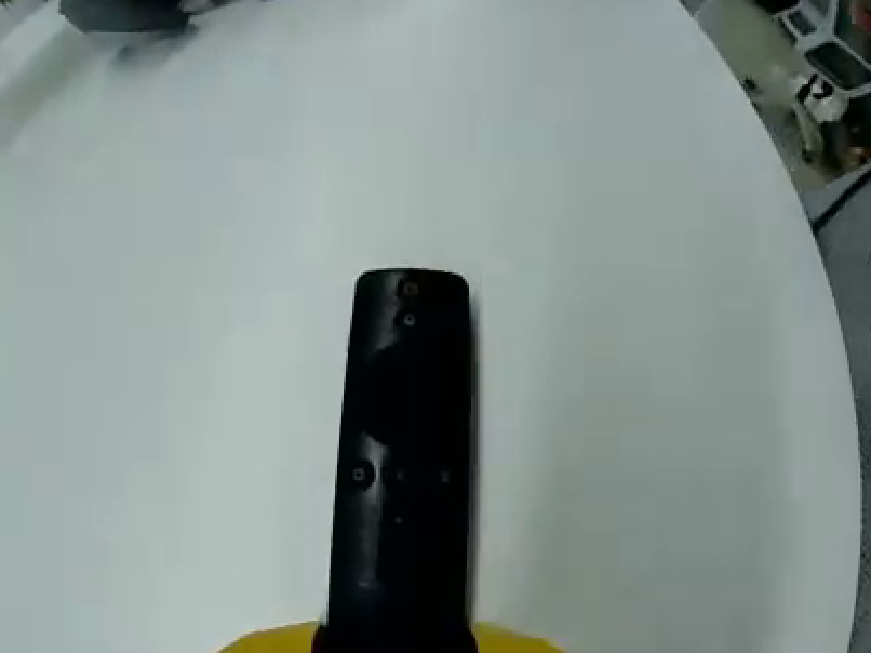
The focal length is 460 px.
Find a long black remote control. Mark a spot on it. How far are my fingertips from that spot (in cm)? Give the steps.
Where the fingertips would meet: pixel (391, 572), depth: about 12.4 cm
Long black remote control: pixel (392, 647), depth: about 10.2 cm
Ahead = object depth - fingertip depth = 10.2 - 12.4 = -2.2 cm
Right of the fingertips: about 0.1 cm
Down from the fingertips: about 1.2 cm
Total distance = sqrt(ahead^2 + right^2 + down^2) = sqrt((-2.2)^2 + 0.1^2 + 1.2^2) = 2.5 cm
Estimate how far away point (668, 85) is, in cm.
20.8
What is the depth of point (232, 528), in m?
0.139
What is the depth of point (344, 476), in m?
0.120
